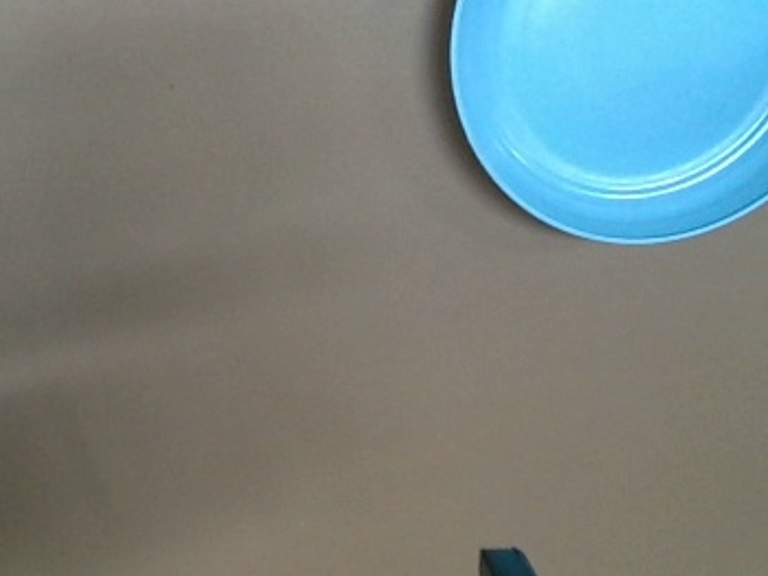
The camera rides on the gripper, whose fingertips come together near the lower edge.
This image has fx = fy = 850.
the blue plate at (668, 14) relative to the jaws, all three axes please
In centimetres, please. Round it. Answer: right: 19 cm, up: 15 cm, forward: 25 cm
